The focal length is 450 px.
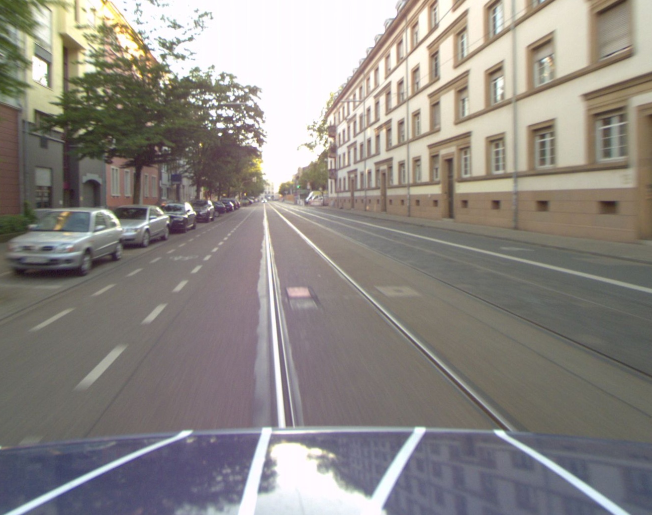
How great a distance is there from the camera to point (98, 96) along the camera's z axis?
19.8 meters

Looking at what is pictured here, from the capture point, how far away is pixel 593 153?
15.7 meters

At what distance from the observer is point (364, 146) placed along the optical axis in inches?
1901

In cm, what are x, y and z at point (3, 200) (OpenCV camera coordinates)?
(-1298, -221, 1644)

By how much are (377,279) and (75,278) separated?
6.66 m

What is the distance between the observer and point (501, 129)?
21.0m

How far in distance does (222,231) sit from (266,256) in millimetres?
10592

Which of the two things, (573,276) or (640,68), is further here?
(640,68)

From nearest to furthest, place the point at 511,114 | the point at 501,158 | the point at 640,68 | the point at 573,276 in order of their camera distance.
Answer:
the point at 573,276
the point at 640,68
the point at 511,114
the point at 501,158

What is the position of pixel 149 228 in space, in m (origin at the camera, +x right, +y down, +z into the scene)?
(-6.08, -0.96, 14.75)

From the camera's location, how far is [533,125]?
18.7 m

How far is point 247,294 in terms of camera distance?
26.3ft

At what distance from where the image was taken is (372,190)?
45.7 meters

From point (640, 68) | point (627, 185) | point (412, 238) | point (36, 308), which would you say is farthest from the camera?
point (412, 238)

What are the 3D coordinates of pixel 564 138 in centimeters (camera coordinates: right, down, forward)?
(826, -428, 1687)

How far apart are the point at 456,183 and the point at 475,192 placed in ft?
7.59

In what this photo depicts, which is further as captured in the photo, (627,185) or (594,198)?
(594,198)

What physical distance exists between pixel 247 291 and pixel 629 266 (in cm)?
918

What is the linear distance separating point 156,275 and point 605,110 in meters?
14.3

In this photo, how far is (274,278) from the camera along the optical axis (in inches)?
373

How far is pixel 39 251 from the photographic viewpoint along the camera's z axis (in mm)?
8471

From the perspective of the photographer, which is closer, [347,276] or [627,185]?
[347,276]

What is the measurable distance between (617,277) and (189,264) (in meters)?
9.41
